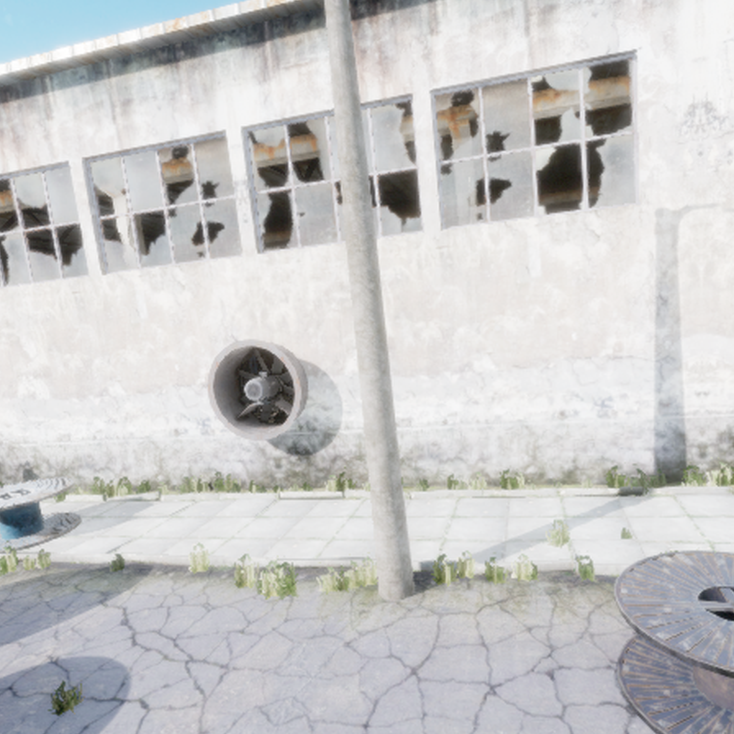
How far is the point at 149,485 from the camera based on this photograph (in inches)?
531

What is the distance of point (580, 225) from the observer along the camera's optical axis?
9.86 m

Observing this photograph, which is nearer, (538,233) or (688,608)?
(688,608)

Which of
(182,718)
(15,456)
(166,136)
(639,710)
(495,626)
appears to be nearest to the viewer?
(639,710)

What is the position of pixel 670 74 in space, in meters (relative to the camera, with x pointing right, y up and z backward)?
(5.39, 5.13, -9.17)

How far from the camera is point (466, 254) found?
10.6 meters

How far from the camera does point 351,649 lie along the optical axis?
5932 mm

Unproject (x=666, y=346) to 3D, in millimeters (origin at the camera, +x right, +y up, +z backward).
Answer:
(5727, 374, -9624)

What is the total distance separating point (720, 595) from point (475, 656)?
2554 millimetres

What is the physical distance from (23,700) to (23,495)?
246 inches

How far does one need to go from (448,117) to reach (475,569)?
10.8 metres

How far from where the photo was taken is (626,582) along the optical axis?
4999mm

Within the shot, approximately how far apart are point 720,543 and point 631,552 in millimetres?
1378

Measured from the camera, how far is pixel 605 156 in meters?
23.4

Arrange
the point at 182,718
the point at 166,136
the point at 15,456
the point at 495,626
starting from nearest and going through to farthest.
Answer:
the point at 182,718 → the point at 495,626 → the point at 166,136 → the point at 15,456

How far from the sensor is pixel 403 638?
601 centimetres

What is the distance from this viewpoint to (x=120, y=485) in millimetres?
12920

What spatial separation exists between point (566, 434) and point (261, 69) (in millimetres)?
9793

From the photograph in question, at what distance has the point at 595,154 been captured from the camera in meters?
23.1

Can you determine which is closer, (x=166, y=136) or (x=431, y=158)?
(x=431, y=158)

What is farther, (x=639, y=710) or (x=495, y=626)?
(x=495, y=626)

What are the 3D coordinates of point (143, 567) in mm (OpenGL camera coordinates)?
(-3714, -3398, -8928)

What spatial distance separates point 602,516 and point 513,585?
111 inches
